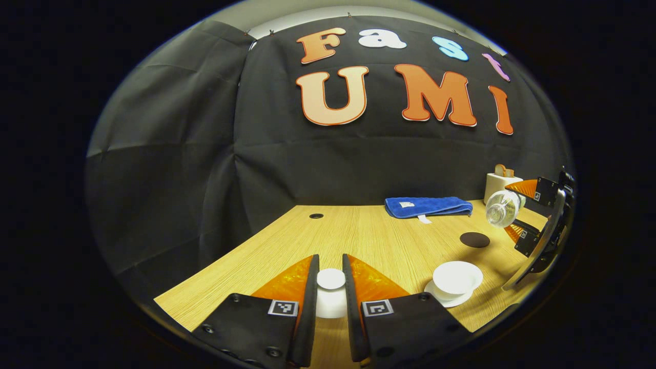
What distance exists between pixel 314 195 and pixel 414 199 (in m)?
0.448

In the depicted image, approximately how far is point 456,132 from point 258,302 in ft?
2.608

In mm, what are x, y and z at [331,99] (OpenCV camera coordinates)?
(16, -432, 614)

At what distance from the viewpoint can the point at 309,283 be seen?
95 mm

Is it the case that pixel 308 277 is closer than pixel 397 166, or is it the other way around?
pixel 308 277

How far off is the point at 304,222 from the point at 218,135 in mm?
540

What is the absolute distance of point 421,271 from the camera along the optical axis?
249 mm

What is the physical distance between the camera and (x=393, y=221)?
1.792 ft

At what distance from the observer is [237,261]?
0.972 ft

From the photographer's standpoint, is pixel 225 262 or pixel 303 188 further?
pixel 303 188

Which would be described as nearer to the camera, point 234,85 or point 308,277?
point 308,277

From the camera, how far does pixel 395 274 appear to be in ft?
0.847

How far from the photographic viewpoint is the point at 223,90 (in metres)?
0.503

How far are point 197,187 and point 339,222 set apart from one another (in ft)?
1.788

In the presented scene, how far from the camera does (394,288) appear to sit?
82 mm

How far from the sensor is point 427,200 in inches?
23.82

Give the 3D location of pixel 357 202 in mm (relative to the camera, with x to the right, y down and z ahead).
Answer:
(135, 76, 728)

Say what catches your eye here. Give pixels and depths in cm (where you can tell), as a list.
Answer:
- open teacup (457,277)
- wooden table (369,236): 45.1 cm
- small lid (331,279): 10.3 cm
